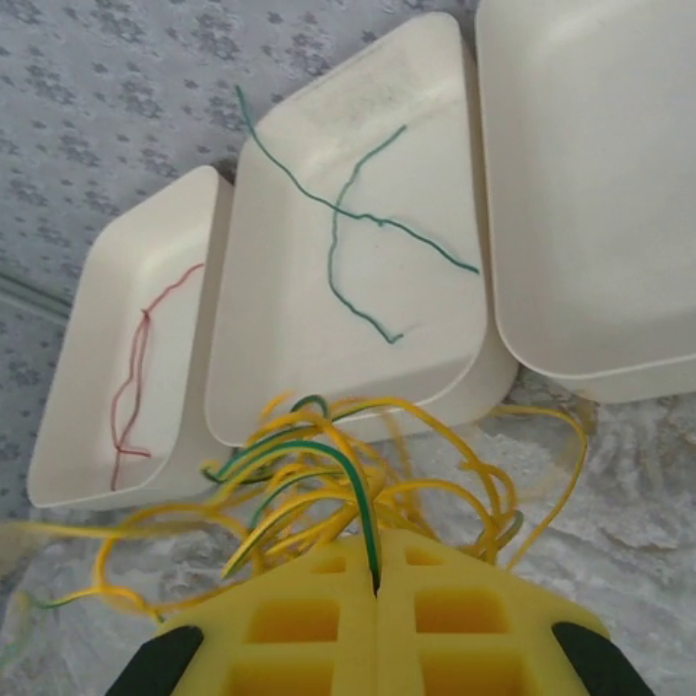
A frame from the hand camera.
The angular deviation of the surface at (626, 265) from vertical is 88°.
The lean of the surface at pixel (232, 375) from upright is 3°.
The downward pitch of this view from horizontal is 46°.
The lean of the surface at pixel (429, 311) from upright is 89°.
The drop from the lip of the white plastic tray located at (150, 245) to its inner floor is 7.4 centimeters.
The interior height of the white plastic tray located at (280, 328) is 7.4 centimeters.
